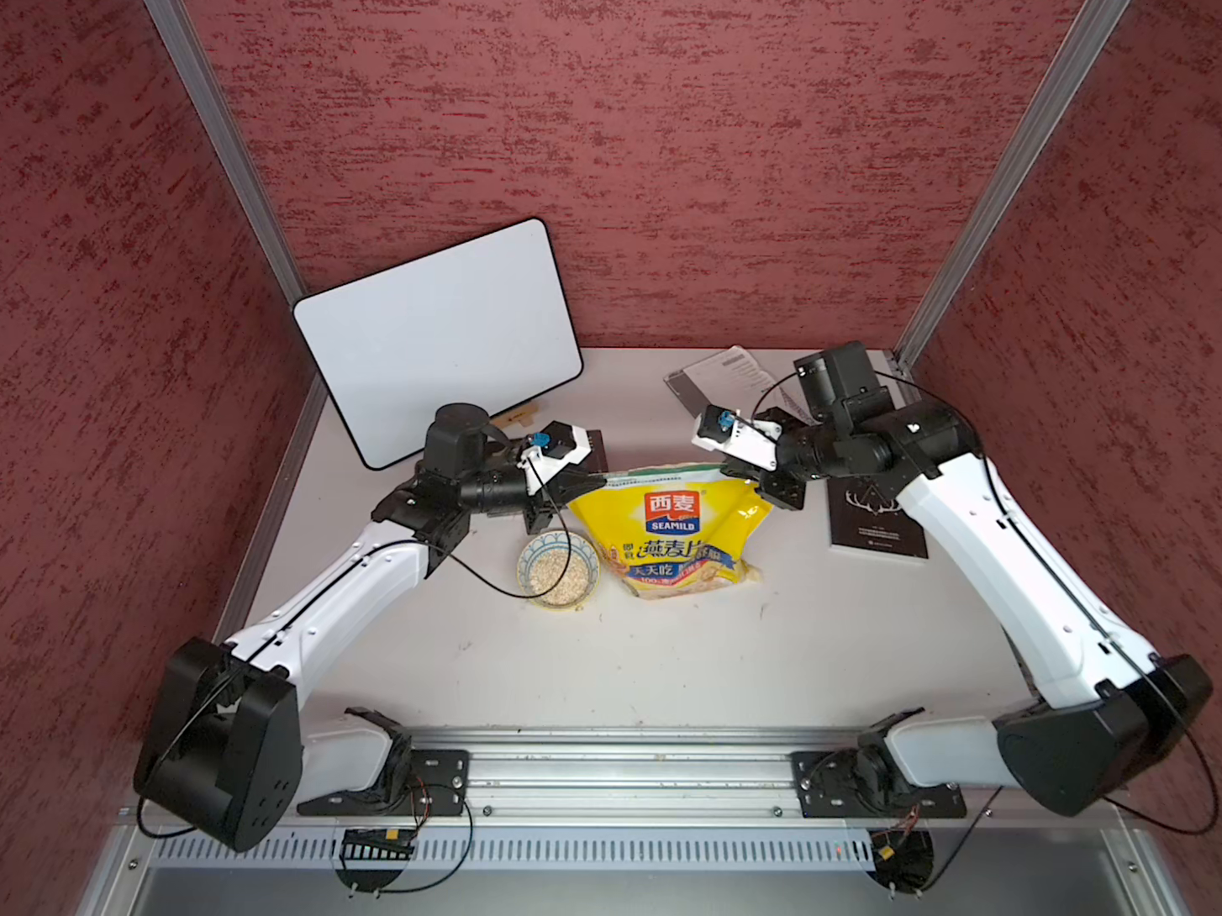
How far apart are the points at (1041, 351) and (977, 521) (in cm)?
61.1
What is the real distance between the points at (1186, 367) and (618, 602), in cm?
74.3
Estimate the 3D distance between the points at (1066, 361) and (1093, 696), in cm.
62.7
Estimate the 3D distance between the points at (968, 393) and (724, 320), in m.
0.45
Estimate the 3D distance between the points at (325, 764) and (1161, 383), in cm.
98.6
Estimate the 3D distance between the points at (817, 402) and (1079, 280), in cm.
54.1
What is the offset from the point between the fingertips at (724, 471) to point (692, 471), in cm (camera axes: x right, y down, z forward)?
-4.0, 0.1, -0.5
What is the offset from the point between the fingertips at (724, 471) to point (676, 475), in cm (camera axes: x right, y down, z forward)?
-5.9, 0.5, 0.3
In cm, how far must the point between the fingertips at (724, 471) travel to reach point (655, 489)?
8.8
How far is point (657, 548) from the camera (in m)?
0.81
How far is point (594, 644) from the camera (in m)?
0.87
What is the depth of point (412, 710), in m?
0.81
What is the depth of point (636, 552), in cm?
81.2
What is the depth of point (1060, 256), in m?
0.87
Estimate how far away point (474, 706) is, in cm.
80.1
